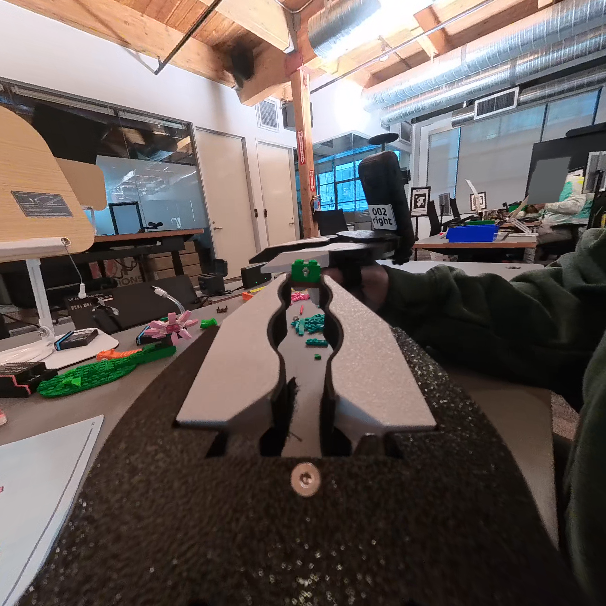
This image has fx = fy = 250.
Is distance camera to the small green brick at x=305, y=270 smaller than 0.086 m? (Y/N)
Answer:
N
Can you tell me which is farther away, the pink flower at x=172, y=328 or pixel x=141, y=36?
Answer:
pixel x=141, y=36
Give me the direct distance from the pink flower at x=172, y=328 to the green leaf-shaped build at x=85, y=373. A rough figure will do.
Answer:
0.11 m
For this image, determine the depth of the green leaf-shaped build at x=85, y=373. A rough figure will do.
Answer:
0.30 m
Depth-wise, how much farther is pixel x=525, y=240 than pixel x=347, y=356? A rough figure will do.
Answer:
1.55 m
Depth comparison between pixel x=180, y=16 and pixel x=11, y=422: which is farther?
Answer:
pixel x=180, y=16
